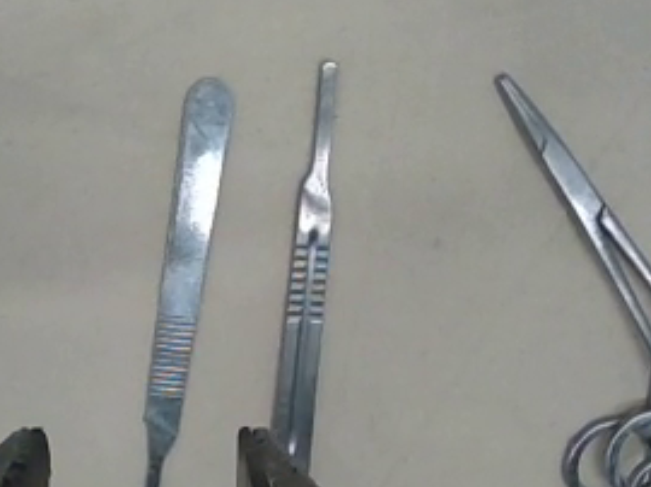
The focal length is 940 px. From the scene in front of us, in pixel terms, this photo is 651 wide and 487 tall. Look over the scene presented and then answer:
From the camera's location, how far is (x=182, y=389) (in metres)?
0.248

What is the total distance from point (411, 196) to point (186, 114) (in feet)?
0.196

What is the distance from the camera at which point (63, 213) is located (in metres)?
0.229

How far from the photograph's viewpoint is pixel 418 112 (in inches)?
9.30

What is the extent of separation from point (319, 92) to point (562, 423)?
11.5cm

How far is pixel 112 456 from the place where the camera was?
25.1 centimetres

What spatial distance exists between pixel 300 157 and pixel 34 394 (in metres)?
0.094

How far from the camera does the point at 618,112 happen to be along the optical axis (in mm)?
244

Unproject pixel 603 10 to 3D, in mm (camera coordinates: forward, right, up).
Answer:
(236, 65, 55)

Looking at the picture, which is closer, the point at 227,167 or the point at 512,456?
the point at 227,167

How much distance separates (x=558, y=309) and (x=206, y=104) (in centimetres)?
10.7

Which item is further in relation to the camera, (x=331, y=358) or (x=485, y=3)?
(x=331, y=358)

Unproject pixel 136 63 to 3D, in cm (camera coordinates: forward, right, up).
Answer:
(22.2, -4.5, 4.3)

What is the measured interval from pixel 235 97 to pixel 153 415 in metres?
0.088

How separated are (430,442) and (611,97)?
0.333 feet

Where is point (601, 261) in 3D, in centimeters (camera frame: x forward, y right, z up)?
(25.4, 7.0, -0.5)

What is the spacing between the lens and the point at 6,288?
0.763 ft

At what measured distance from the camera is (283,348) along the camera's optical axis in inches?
9.80

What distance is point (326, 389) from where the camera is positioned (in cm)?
25.4

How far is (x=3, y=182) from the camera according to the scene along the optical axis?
225 mm

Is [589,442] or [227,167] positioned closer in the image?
[227,167]
